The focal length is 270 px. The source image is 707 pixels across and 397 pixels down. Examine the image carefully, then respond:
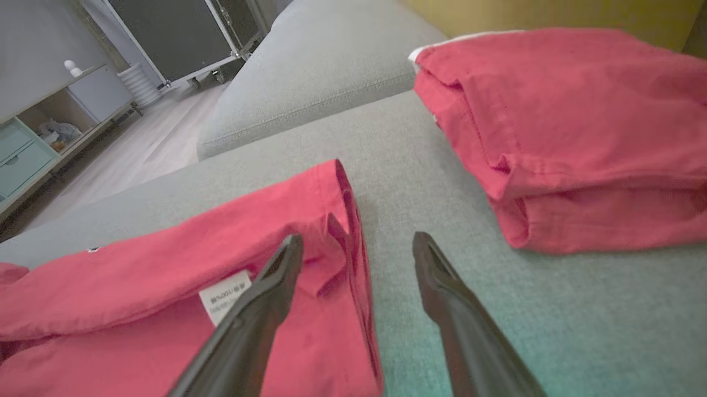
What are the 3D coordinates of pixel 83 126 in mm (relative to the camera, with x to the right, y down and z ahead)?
(-2174, -756, 2085)

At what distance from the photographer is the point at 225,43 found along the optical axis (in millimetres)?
2098

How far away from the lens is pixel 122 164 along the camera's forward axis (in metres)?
1.718

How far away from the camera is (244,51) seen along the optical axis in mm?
2292

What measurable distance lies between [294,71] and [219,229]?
46.0cm

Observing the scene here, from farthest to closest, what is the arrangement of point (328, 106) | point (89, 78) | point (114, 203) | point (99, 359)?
point (89, 78), point (328, 106), point (114, 203), point (99, 359)

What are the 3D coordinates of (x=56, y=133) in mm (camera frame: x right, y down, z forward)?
(-2216, -647, 1906)

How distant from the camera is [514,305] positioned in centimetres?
11.8

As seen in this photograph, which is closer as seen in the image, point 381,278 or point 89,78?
point 381,278

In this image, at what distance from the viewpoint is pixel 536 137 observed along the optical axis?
0.441 feet

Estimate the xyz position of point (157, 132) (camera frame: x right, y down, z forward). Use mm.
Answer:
(-1418, -637, 1929)

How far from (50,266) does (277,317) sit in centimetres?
28.5

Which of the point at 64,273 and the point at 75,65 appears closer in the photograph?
the point at 64,273

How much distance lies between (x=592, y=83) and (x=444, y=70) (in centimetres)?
7.9

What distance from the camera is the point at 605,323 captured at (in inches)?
4.10

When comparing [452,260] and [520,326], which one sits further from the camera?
[452,260]

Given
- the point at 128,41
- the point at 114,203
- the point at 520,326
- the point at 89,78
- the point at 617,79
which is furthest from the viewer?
the point at 128,41

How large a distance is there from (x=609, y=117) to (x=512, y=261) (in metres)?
0.085

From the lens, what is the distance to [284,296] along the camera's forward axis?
85 mm

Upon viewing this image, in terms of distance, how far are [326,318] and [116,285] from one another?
15.3 cm

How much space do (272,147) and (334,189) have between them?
167 millimetres

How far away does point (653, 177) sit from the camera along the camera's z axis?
11.2 centimetres

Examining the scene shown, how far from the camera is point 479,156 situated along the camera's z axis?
0.477ft
